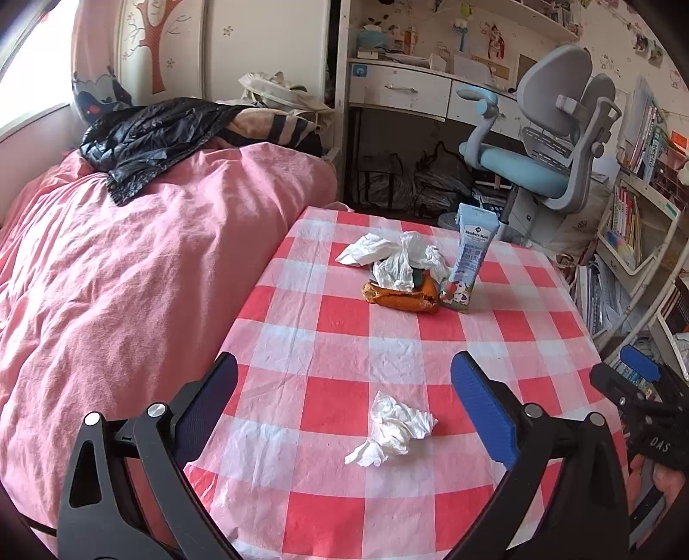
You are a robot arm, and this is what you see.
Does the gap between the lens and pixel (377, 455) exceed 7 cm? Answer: Yep.
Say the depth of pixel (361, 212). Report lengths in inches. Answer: 55.1
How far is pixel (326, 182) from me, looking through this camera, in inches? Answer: 22.7
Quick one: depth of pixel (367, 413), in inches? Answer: 8.3
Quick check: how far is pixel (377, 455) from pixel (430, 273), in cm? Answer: 24.0
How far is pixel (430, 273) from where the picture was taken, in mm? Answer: 339
